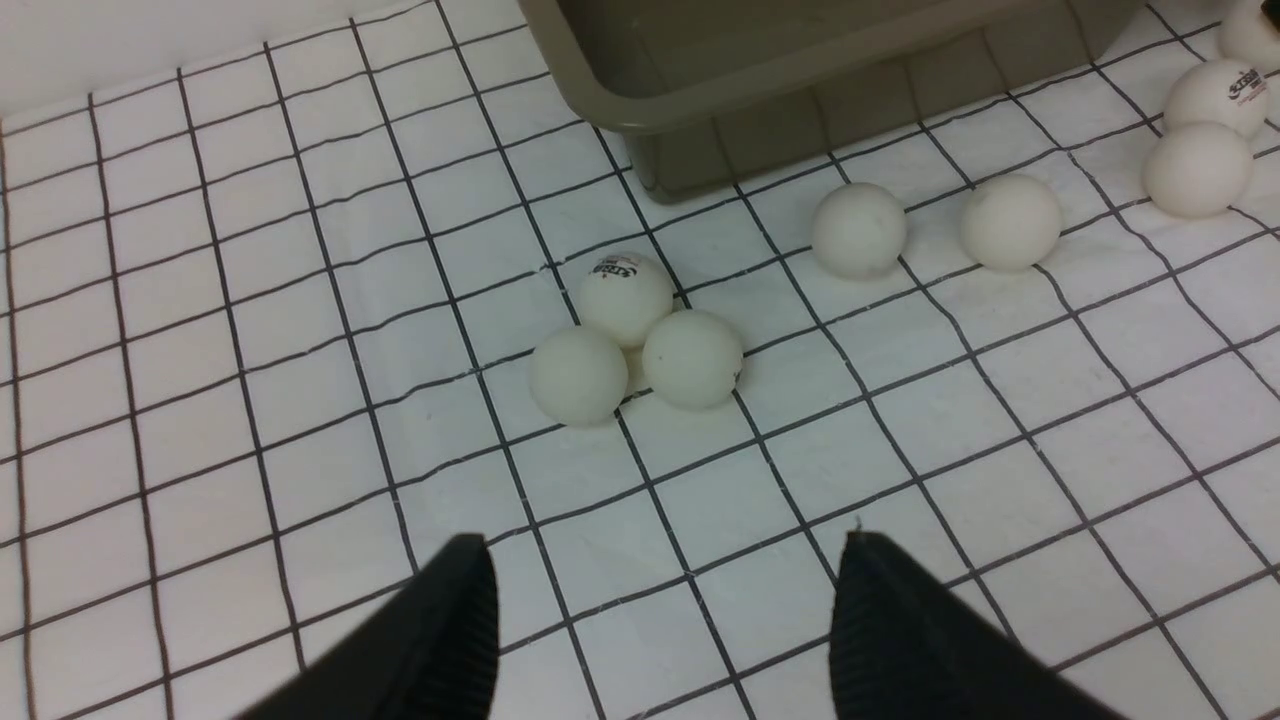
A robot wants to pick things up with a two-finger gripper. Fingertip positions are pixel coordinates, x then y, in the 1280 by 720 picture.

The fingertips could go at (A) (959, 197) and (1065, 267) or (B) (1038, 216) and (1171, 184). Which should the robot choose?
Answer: A

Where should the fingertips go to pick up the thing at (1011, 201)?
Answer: [[934, 213], [1075, 263]]

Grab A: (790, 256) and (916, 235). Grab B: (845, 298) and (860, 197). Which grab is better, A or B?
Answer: A

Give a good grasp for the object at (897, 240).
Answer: [[770, 268], [939, 231]]

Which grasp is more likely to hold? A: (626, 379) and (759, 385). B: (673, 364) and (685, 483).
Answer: A

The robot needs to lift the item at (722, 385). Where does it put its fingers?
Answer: [[620, 377], [766, 374]]

